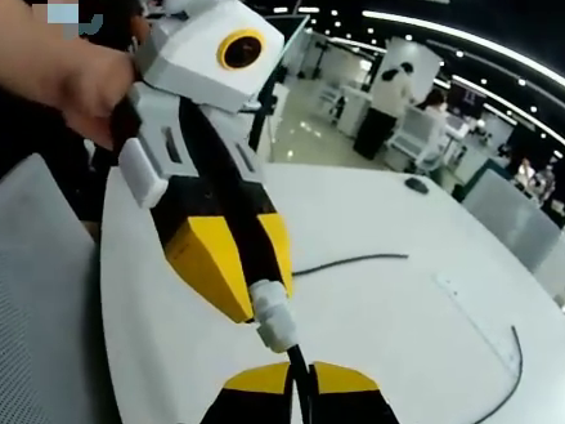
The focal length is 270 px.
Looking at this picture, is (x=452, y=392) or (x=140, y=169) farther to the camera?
(x=452, y=392)

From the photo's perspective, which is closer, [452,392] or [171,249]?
[171,249]

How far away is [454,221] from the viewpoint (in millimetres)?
807

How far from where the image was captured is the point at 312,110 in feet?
15.654

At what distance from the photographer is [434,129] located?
8.320 ft

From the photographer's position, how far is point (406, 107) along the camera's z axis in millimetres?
2850

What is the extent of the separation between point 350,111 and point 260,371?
4389 mm

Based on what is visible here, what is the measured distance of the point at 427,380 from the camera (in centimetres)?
29.0

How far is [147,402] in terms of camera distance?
0.194 meters

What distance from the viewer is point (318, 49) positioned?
5118 millimetres

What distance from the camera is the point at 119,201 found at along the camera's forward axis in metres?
0.426

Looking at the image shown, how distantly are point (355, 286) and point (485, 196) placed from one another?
0.920 m

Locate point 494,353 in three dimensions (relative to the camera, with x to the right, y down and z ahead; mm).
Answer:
(407, 264, 350)

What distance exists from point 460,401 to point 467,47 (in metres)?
5.607

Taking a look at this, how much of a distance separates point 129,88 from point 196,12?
0.053 metres

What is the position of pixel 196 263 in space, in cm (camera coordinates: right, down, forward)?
(-3.5, 2.1, 10.6)

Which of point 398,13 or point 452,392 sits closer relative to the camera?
point 452,392
